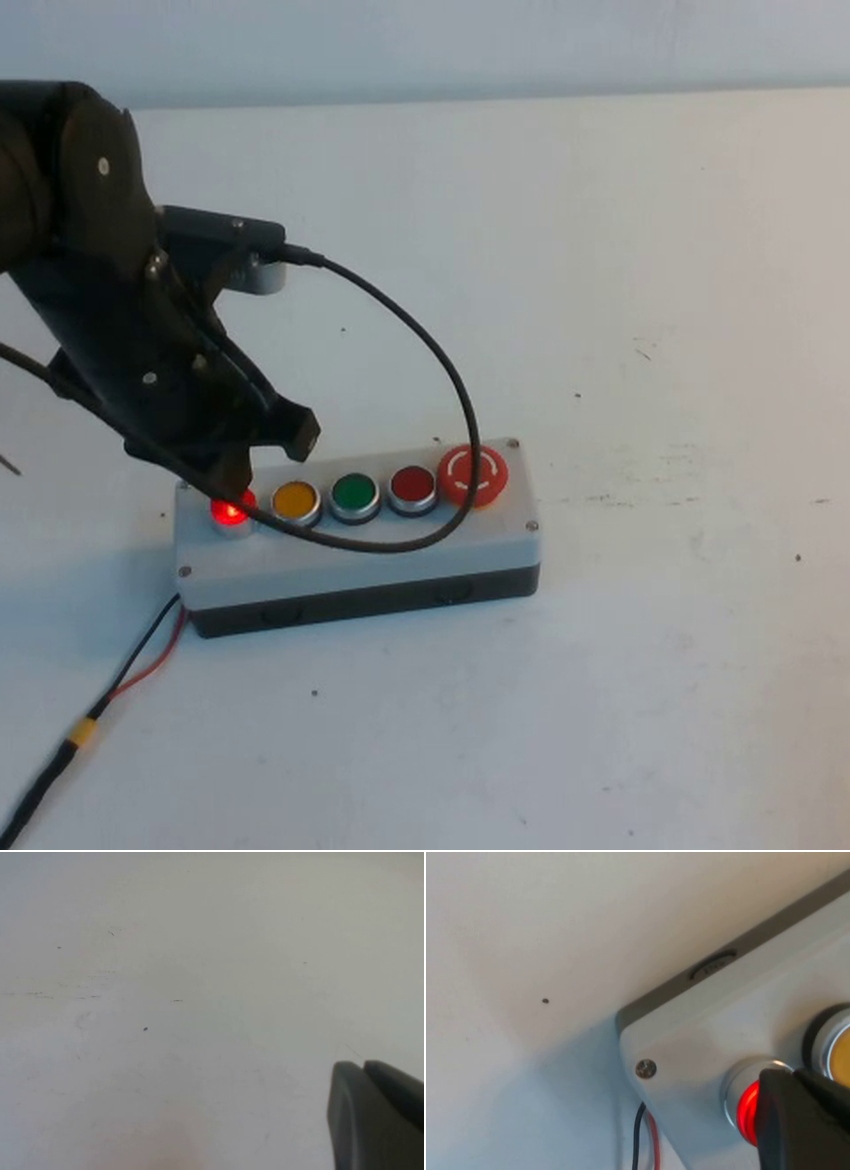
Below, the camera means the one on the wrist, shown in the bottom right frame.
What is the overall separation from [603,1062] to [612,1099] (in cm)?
2.2

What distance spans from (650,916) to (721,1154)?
0.117 m

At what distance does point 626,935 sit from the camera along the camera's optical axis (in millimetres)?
205

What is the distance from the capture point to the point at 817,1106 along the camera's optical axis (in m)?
0.093

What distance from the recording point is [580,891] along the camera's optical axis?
198mm

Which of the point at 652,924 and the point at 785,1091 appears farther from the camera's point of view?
the point at 652,924

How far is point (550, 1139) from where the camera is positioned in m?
0.222

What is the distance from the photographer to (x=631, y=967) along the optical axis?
0.208 metres

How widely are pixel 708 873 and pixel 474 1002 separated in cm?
13.4

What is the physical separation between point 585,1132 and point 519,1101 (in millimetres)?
40

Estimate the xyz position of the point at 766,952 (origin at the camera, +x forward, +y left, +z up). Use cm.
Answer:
(15.9, -5.0, 2.5)

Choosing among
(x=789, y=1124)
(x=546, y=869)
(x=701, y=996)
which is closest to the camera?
(x=789, y=1124)

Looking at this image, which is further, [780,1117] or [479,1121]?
[479,1121]

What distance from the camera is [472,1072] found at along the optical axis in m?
0.211

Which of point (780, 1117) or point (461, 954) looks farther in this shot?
point (461, 954)

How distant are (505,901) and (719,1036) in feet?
0.399

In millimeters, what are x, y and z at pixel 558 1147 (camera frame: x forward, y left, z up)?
(224, 45, -73)

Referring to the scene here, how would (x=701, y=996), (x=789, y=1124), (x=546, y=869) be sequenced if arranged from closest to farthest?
(x=789, y=1124) < (x=701, y=996) < (x=546, y=869)

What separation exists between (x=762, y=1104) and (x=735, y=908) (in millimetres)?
124

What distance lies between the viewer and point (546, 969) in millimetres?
204

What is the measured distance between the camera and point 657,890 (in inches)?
7.93

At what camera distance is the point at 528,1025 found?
8.21 inches

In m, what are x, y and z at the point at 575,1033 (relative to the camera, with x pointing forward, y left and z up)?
(0.212, 0.034, -0.010)
